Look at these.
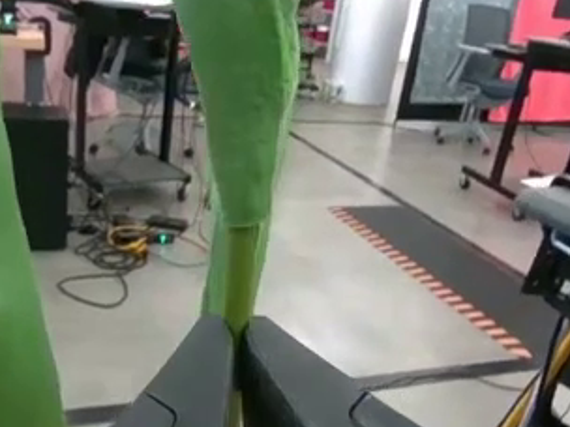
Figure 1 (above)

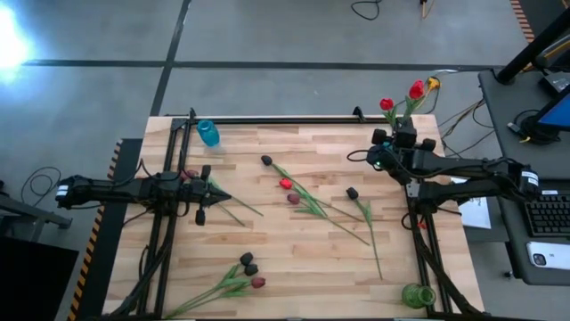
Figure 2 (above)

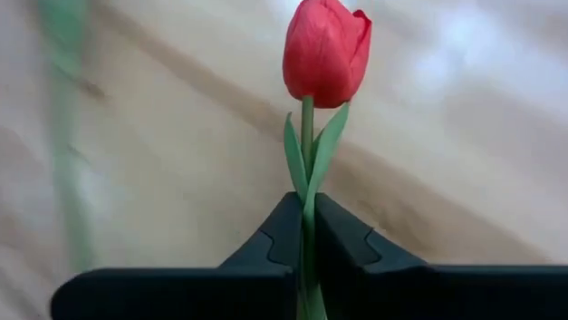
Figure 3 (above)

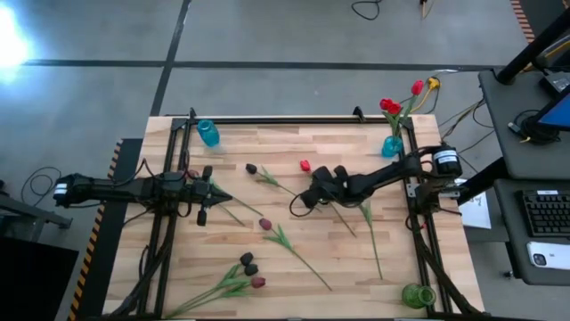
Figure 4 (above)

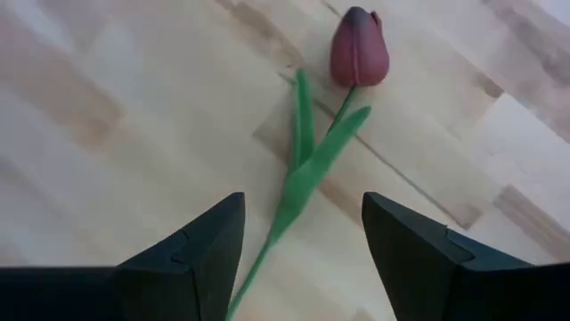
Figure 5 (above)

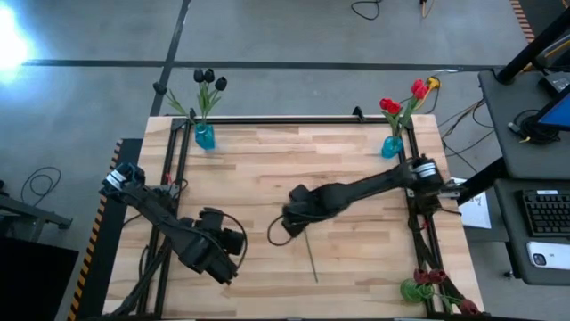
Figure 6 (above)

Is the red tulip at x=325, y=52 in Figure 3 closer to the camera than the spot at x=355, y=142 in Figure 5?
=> Yes.
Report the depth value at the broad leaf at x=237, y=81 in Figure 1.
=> Roughly 0.10 m.
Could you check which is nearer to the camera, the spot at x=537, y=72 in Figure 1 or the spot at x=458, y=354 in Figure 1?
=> The spot at x=458, y=354 in Figure 1.
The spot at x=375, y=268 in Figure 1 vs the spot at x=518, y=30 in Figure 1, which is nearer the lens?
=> The spot at x=375, y=268 in Figure 1.
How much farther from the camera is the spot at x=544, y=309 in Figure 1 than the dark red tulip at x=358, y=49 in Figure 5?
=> 2.52 m.
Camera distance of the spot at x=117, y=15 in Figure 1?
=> Roughly 2.90 m.
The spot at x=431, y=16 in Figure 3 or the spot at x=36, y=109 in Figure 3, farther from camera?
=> The spot at x=431, y=16 in Figure 3.
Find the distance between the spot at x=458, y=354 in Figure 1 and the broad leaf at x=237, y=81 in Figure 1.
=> Roughly 2.29 m.
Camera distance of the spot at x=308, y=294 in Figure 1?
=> Roughly 2.50 m.
